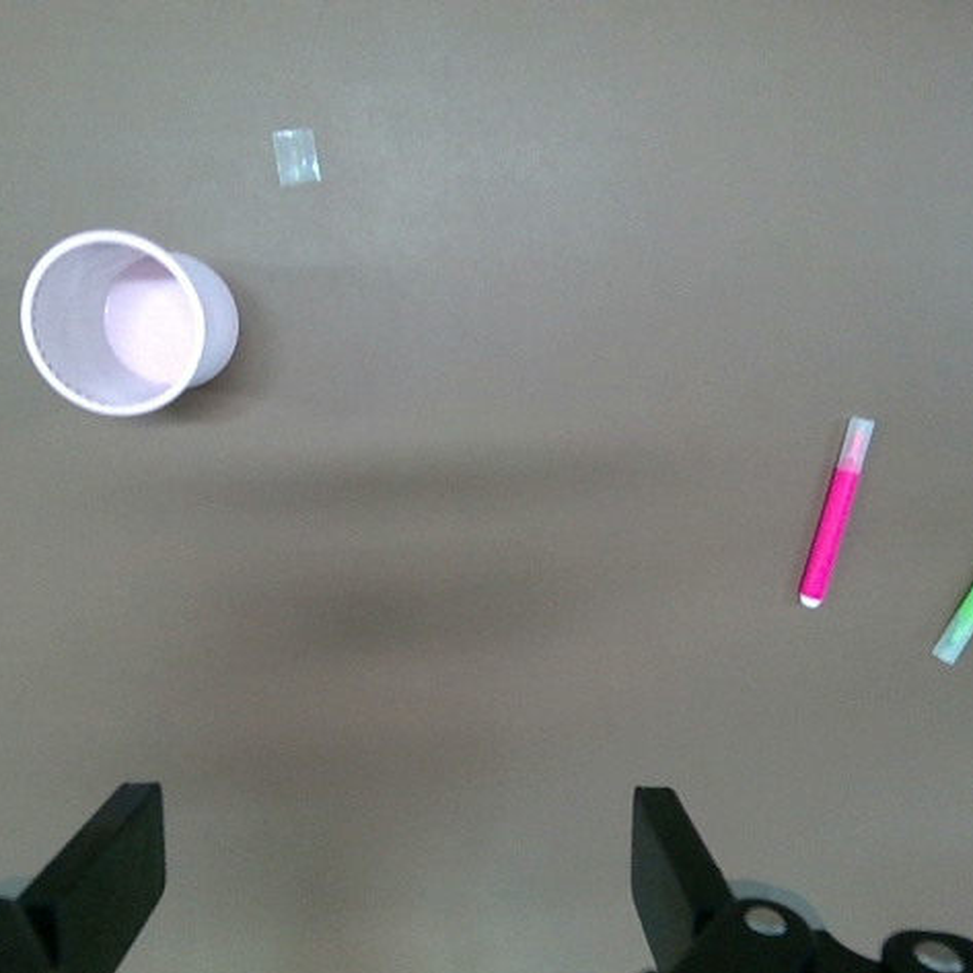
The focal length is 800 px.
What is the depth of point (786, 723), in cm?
57.8
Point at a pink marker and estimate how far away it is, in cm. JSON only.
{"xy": [844, 484], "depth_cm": 52.3}
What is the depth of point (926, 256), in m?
0.499
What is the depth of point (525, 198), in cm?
48.1
